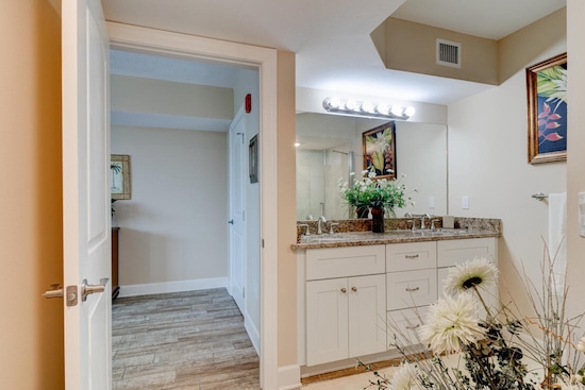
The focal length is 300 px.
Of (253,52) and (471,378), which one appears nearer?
(471,378)

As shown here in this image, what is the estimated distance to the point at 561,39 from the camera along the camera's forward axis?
6.86 feet

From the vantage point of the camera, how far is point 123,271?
373 centimetres

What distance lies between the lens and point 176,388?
6.26ft

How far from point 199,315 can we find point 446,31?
344 centimetres

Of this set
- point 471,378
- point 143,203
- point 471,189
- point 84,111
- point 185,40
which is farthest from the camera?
point 143,203

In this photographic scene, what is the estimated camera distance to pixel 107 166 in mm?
1508

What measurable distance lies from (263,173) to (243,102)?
129 centimetres

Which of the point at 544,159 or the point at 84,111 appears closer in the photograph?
the point at 84,111

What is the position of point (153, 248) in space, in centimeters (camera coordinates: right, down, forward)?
(-174, 67, 386)

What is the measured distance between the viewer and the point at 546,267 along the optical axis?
7.28ft

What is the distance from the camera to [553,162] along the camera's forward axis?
83.1 inches

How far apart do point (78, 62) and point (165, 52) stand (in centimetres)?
93

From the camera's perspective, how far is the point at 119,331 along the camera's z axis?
2.76 m

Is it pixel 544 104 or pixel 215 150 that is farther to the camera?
pixel 215 150

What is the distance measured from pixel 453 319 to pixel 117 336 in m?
2.97

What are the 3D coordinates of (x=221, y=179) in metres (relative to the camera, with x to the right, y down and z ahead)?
(-0.95, -0.21, 4.14)

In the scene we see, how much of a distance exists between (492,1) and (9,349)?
120 inches

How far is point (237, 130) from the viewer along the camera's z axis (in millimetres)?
3249

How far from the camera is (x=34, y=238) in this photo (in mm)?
1015

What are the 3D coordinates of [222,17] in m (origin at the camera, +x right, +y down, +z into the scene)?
(-0.35, -0.91, 1.60)

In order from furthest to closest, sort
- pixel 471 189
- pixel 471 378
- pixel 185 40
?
pixel 471 189, pixel 185 40, pixel 471 378

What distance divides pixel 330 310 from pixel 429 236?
975 millimetres
